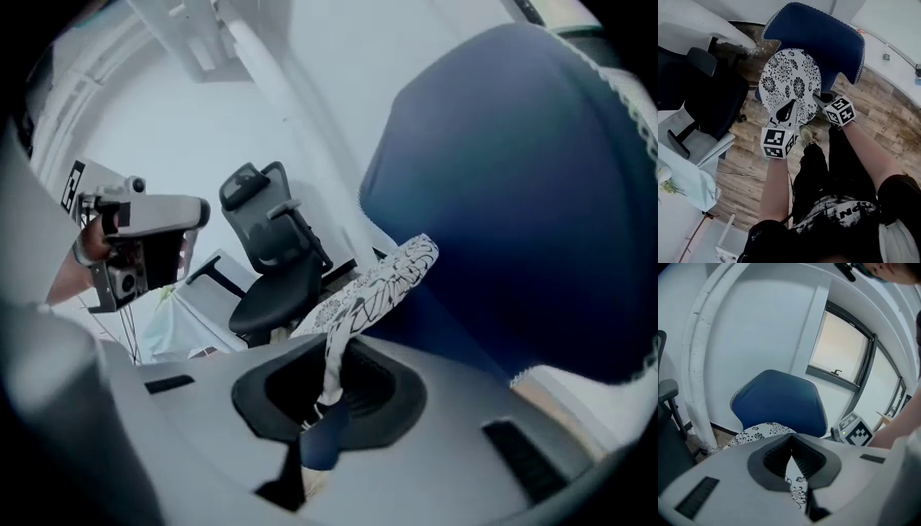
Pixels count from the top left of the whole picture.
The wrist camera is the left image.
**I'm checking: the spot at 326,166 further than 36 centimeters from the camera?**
Yes.

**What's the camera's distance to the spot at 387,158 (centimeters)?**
26.1 centimeters.

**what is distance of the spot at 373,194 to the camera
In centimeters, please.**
33.2 centimeters.

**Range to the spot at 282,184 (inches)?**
32.7 inches.

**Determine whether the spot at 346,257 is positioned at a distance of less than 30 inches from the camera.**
No.

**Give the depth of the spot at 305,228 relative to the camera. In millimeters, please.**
638 millimeters.

